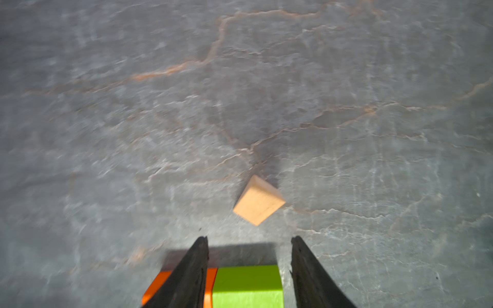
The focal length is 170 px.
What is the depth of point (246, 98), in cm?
17.6
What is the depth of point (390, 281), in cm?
17.6
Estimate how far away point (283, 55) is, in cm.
17.6
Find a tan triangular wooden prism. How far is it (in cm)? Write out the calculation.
Position in the image: (261, 200)
Opposite edges: (243, 192), (273, 212)
Span in the image = sqrt((273 - 243)**2 + (212 - 192)**2) = 36 px
Physical span ~ 3.3 cm
Distance from the camera = focal length * physical span / span in the image = 170 * 3.3 / 36 = 15.6 cm
